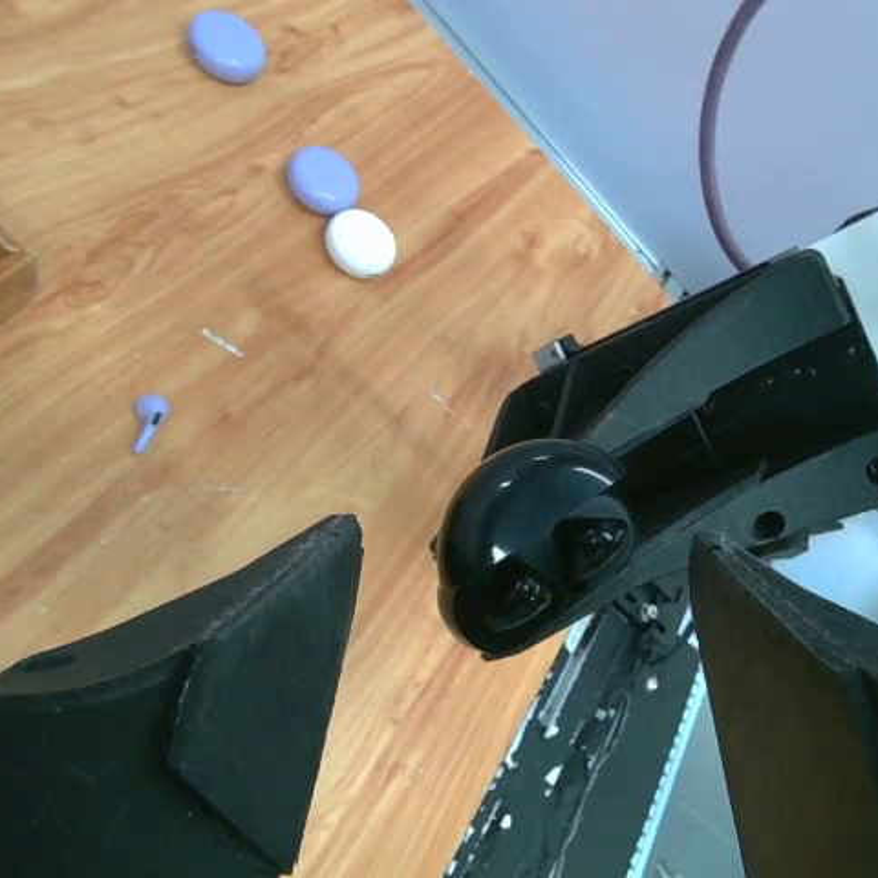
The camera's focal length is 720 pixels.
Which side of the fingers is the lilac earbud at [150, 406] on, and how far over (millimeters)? left 201 mm
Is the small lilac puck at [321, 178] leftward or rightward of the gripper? left
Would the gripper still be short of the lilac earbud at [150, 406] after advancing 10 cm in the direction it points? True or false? true
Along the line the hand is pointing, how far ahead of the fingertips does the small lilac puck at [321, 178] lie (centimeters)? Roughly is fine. around 36 cm
